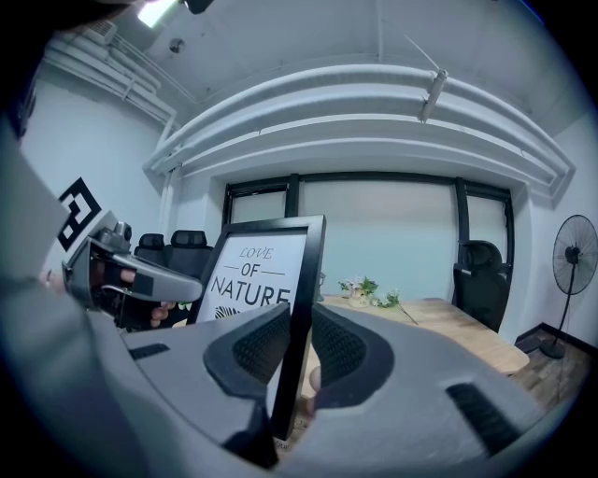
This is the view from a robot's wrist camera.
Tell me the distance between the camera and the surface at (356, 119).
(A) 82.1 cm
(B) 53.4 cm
A
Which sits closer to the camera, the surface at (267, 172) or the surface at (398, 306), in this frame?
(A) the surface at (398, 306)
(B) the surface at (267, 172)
A
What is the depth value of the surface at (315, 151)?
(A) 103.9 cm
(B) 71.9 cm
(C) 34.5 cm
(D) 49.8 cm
A
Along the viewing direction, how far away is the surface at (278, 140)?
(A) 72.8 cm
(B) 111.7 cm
B
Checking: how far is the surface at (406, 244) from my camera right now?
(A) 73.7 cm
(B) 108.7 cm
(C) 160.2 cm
B
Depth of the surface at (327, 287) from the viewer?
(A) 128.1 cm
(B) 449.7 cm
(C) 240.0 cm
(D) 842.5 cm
A
